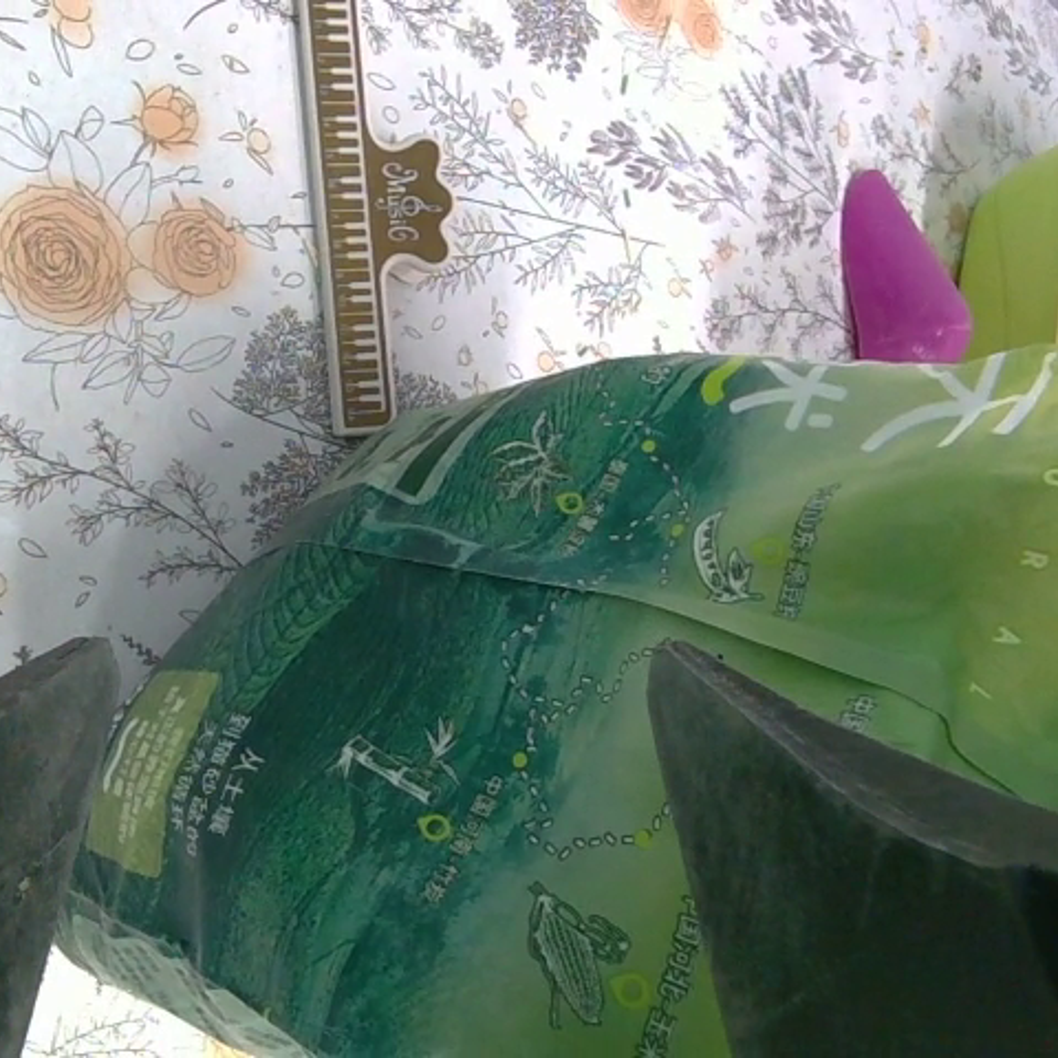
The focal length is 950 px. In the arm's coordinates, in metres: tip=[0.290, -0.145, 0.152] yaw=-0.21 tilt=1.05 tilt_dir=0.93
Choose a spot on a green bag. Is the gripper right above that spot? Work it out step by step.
Green bag: at (986, 549)
Going straight down, the gripper lands at: (89, 620)
Gap right in the image ≈ 0.074 m
Gap up in the image ≈ 0.017 m
Image right, in the arm's axes = (cos(yaw), sin(yaw)) = (cos(-0.21), sin(-0.21)) = (0.978, -0.208)
Image up, in the arm's axes = (-sin(yaw), cos(yaw)) = (0.208, 0.978)
Move = gap right * image right + gap up * image up = 0.074 * (0.978, -0.208) + 0.017 * (0.208, 0.978) = (0.076, 0.001) m
Goal = tip + move = (0.290, -0.145) + (0.076, 0.001) = (0.366, -0.144) m
Length of the move = sqrt(0.076^2 + 0.001^2) = 0.076 m
Lined up (within 0.02 m)? 0.076 >= 0.02, so no
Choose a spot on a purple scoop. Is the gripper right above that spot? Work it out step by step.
Purple scoop: at (909, 307)
Going straight down, the gripper lands at: (89, 620)
Gap right in the image ≈ 0.403 m
Gap up in the image ≈ 0.149 m
Image right, in the arm's axes = (cos(yaw), sin(yaw)) = (cos(-0.21), sin(-0.21)) = (0.978, -0.208)
Image up, in the arm's axes = (-sin(yaw), cos(yaw)) = (0.208, 0.978)
Move = gap right * image right + gap up * image up = 0.403 * (0.978, -0.208) + 0.149 * (0.208, 0.978) = (0.425, 0.062) m
Goal = tip + move = (0.290, -0.145) + (0.425, 0.062) = (0.715, -0.083) m
Length of the move = sqrt(0.425^2 + 0.062^2) = 0.429 m
Lined up (within 0.02 m)? 0.429 >= 0.02, so no
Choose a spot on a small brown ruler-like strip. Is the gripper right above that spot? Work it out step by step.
Small brown ruler-like strip: at (382, 197)
Going straight down, the gripper lands at: (89, 620)
Gap right in the image ≈ 0.089 m
Gap up in the image ≈ 0.138 m
Image right, in the arm's axes = (cos(yaw), sin(yaw)) = (cos(-0.21), sin(-0.21)) = (0.978, -0.208)
Image up, in the arm's axes = (-sin(yaw), cos(yaw)) = (0.208, 0.978)
Move = gap right * image right + gap up * image up = 0.089 * (0.978, -0.208) + 0.138 * (0.208, 0.978) = (0.116, 0.116) m
Goal = tip + move = (0.290, -0.145) + (0.116, 0.116) = (0.406, -0.029) m
Length of the move = sqrt(0.116^2 + 0.116^2) = 0.164 m
Lined up (within 0.02 m)? 0.164 >= 0.02, so no
